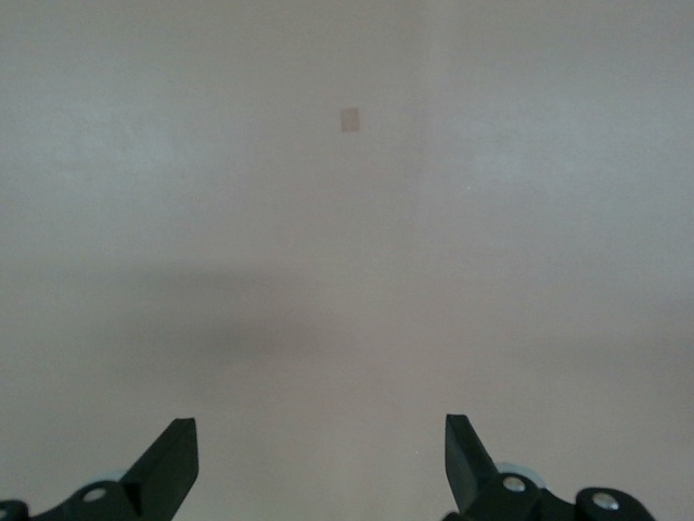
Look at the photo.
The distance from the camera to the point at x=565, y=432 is 592 mm.
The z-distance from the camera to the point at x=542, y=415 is 590 mm.
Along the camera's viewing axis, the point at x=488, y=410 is 593 mm out.
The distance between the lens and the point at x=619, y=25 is 508 mm.
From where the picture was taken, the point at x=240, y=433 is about 619 mm away.
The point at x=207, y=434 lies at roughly 622 mm from the camera.
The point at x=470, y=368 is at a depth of 585 mm.
